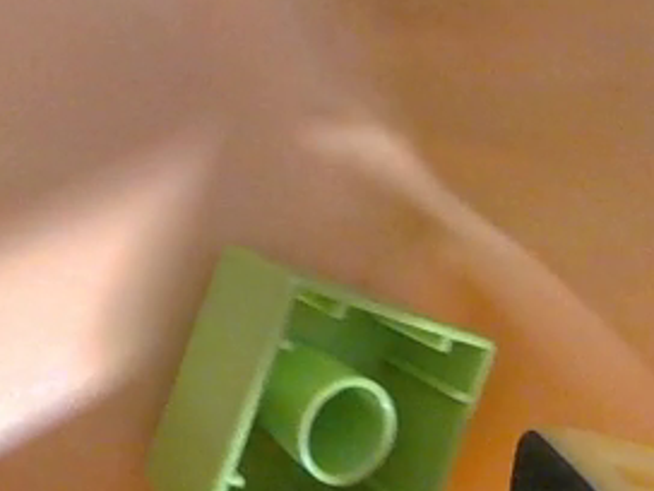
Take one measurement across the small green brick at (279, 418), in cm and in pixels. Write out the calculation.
True size ≈ 3.5 cm
Edge pixels: (177, 381), (448, 479)
Size in the image = √((448 - 177)² + (479 - 381)²) = 288 px
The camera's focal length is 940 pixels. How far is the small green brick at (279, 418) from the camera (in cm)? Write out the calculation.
Depth = focal length × true size / size in the image = 940 × 3.5 / 288 = 11.4 cm
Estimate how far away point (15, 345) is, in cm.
11.3
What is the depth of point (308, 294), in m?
0.110
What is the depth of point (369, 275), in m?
0.131
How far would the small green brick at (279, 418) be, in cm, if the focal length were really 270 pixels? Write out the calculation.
Depth = focal length × true size / size in the image = 270 × 3.5 / 288 = 3.3 cm
